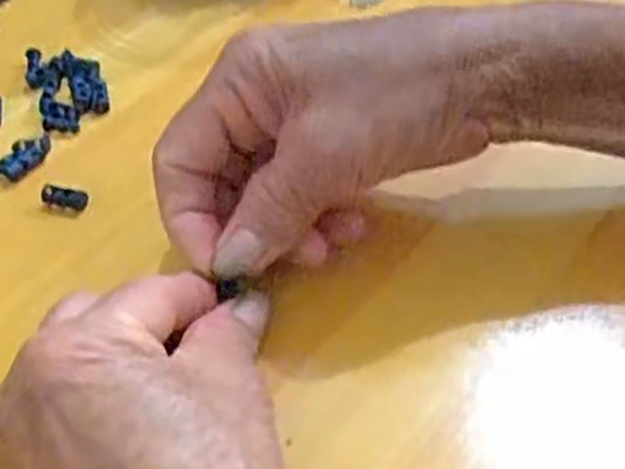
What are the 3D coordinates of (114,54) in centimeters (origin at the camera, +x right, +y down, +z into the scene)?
(-9.8, -8.9, 41.6)

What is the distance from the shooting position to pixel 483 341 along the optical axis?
286 millimetres

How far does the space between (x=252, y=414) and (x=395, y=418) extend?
2.56 inches

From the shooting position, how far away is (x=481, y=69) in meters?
0.260

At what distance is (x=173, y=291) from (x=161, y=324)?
0.020 metres

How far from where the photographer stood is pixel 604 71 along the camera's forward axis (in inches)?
10.41

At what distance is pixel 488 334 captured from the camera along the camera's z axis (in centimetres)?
28.8

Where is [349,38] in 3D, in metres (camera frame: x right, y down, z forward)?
(0.011, -0.061, 0.265)

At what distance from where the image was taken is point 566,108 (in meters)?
0.271

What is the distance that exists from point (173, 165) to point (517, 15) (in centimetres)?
12.1

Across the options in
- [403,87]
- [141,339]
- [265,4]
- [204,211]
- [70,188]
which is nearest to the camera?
[141,339]

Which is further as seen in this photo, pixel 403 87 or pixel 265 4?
pixel 265 4

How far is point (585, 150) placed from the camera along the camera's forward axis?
0.957ft

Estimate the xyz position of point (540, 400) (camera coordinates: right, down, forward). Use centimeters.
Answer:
(7.4, 5.4, 27.6)

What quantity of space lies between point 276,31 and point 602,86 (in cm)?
10.4

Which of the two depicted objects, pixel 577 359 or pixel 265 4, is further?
pixel 265 4

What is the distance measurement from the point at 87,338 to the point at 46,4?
29.0 cm

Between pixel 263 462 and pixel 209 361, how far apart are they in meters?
0.039

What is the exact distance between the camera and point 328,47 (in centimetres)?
26.5

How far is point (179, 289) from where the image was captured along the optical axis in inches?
10.50

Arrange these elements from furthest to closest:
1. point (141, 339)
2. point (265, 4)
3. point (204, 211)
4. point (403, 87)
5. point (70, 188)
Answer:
1. point (265, 4)
2. point (70, 188)
3. point (204, 211)
4. point (403, 87)
5. point (141, 339)

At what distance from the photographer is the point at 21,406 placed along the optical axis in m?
0.214

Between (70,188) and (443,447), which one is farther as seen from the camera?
(70,188)
